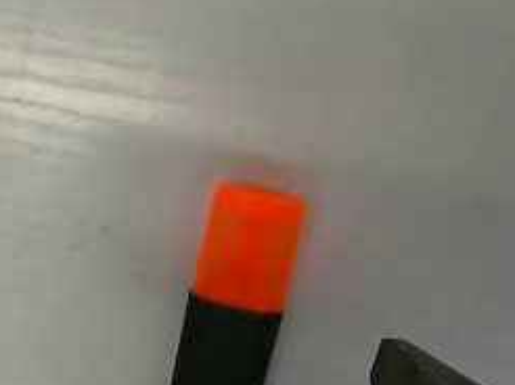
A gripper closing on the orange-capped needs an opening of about 2.6 cm.
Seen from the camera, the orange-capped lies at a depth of 23.1 cm.
